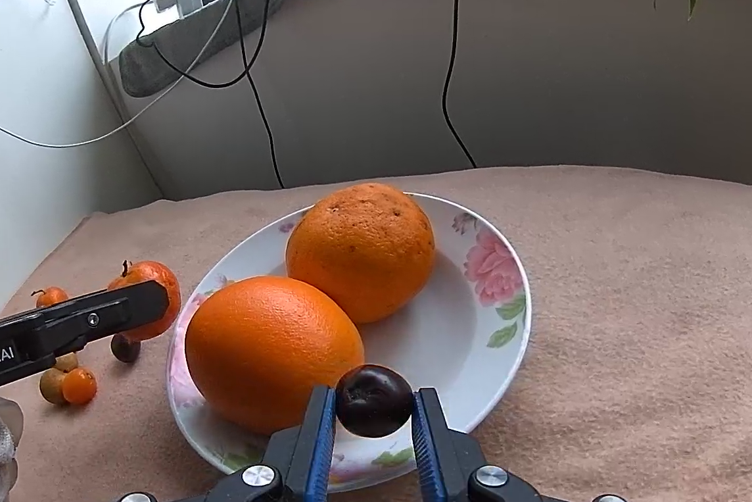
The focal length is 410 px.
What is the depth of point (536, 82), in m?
0.34
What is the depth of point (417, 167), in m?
0.44
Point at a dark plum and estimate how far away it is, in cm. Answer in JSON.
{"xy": [375, 399], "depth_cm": 11.2}
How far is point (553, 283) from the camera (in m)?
0.20
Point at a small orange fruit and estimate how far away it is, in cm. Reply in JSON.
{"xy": [265, 339], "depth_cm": 13.7}
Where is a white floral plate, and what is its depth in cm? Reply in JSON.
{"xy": [459, 339], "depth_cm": 17.6}
